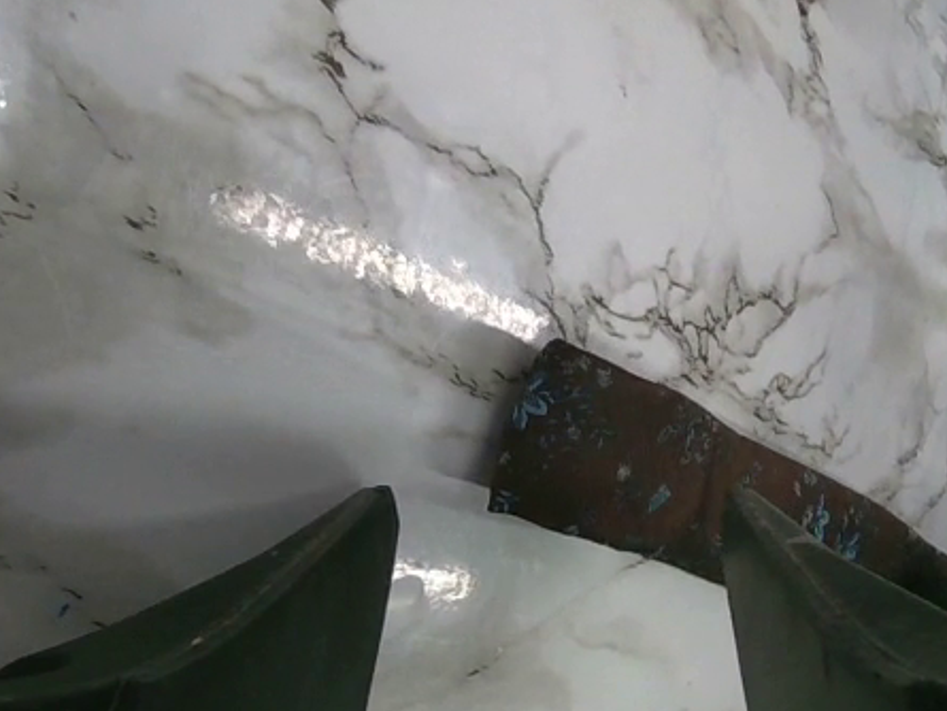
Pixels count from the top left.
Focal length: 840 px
The along-axis distance from the fingertips to the fabric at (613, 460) works out to 0.028 metres.
Relative to the jaws, the side-to-side position of the fabric is 0.012 metres to the right.
